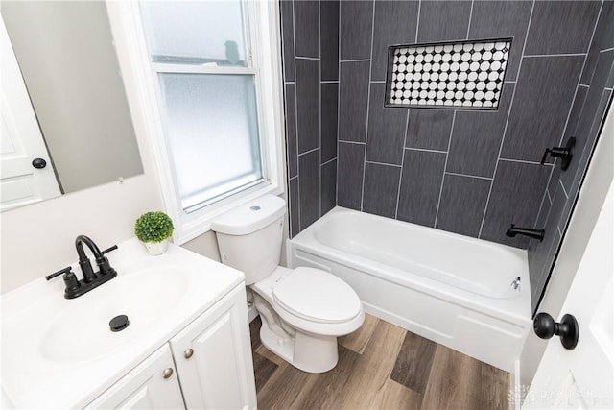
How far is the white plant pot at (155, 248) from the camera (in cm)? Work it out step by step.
Edges: (141, 242), (170, 239)
Actual size ≈ 10.7 cm
Size in pixels = √((170 − 141)² + (242 − 239)²) = 29 px
Focal length ≈ 300 px
Depth = focal length × actual size ÷ size in pixels = 300 × 10.7 ÷ 29 = 110.7 cm
